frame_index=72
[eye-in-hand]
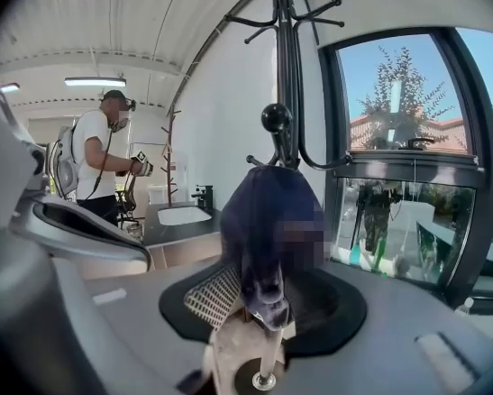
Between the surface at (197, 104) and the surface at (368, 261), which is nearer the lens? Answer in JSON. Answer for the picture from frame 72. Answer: {"answer": "surface at (368, 261)"}
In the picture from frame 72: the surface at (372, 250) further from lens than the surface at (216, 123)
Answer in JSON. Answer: {"answer": false}
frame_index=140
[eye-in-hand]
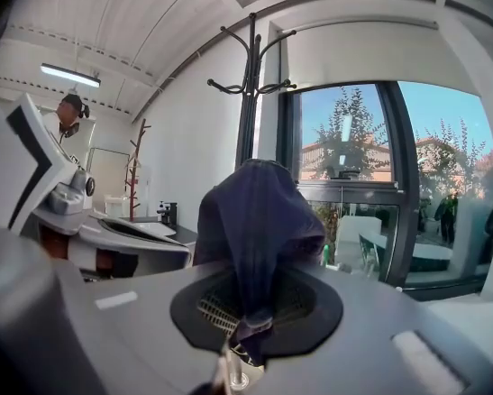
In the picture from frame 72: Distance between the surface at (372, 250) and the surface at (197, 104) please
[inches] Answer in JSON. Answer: {"answer_in": 78.3}
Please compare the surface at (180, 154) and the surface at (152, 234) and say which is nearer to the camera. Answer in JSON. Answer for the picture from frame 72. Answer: {"answer": "surface at (152, 234)"}
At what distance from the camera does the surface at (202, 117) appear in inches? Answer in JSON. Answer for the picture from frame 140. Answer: {"answer_in": 37.4}
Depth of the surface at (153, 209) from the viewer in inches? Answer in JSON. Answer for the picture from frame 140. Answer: {"answer_in": 54.4}
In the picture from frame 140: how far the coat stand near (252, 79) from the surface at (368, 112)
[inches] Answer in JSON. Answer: {"answer_in": 29.7}
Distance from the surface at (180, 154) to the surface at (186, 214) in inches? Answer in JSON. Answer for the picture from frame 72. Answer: {"answer_in": 47.3}
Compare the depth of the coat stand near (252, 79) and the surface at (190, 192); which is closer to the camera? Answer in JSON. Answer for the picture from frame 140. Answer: {"answer": "coat stand near (252, 79)"}
